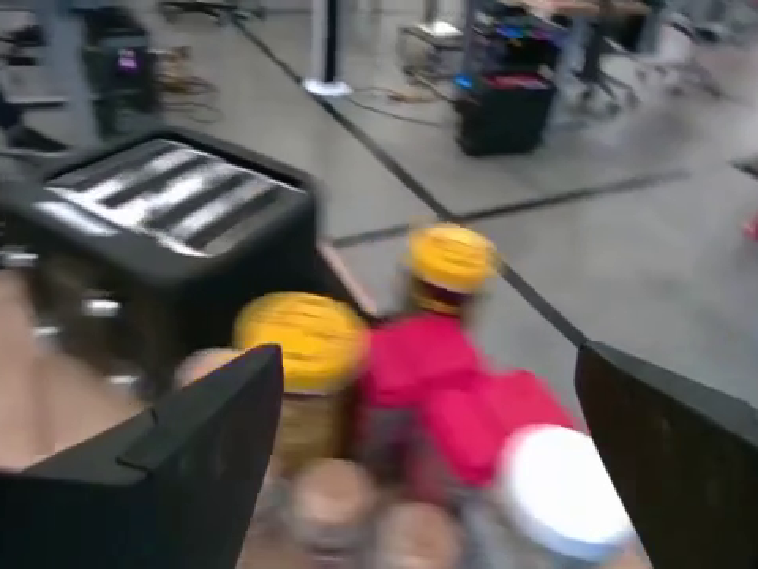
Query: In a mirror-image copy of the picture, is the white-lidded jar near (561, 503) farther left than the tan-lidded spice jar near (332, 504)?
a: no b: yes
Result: b: yes
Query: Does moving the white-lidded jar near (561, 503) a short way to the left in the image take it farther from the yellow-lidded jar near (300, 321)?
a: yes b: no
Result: b: no
